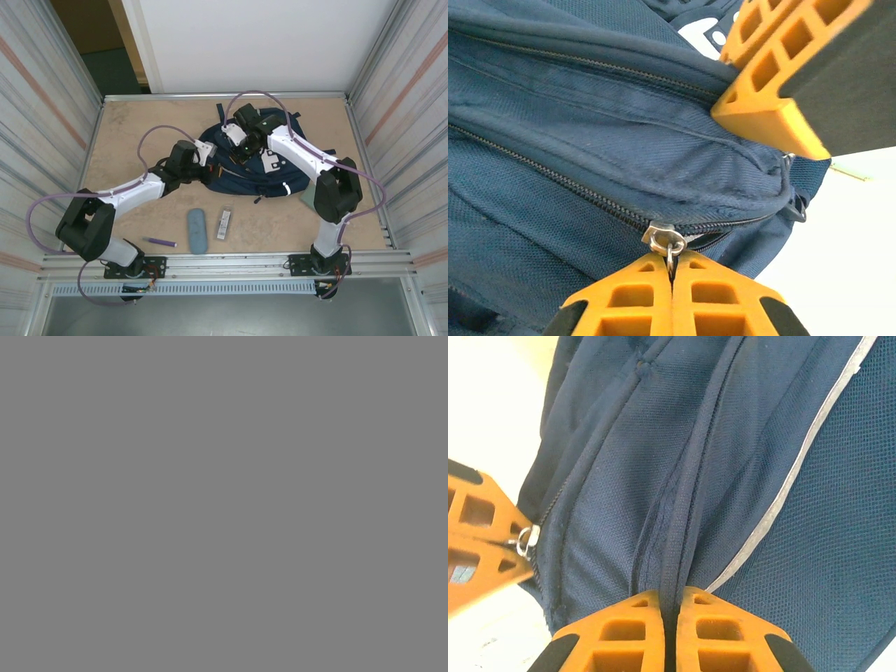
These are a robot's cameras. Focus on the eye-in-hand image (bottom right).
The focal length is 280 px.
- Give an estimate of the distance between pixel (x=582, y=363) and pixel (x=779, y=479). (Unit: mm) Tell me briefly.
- Pixel (x=779, y=479) lies at a distance from pixel (x=582, y=363) of about 131 mm.
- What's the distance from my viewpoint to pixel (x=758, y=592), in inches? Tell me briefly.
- In camera coordinates, pixel (x=758, y=592) has a depth of 4.7 in.
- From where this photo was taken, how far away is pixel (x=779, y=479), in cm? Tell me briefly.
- Measured from the camera, pixel (x=779, y=479) is 12.1 cm away.
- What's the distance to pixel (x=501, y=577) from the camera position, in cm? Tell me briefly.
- In this image, the depth of pixel (x=501, y=577) is roughly 10.0 cm.
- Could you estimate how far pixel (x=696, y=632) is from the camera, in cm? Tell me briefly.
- The z-distance from the camera to pixel (x=696, y=632) is 6.5 cm.
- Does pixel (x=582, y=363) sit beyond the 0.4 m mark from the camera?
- no
